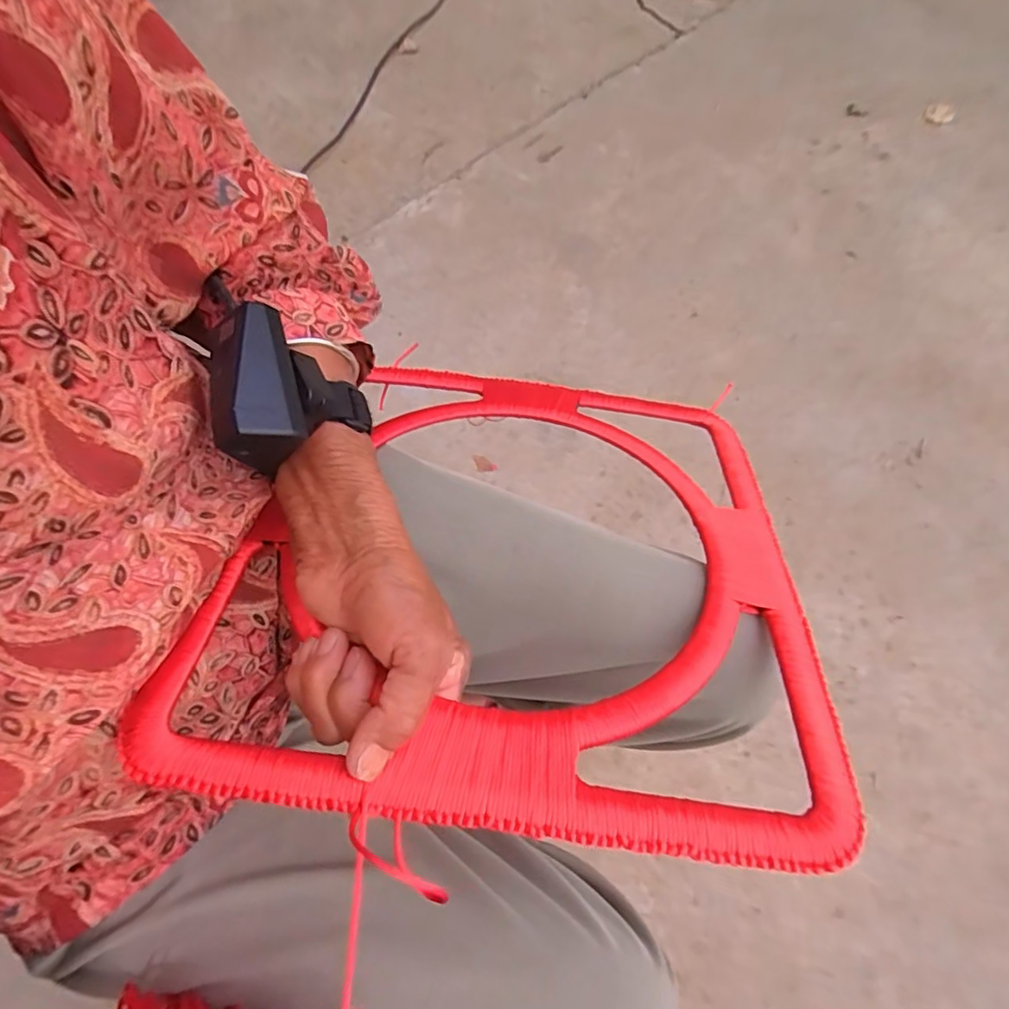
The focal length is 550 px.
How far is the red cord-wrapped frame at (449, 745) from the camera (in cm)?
34.2
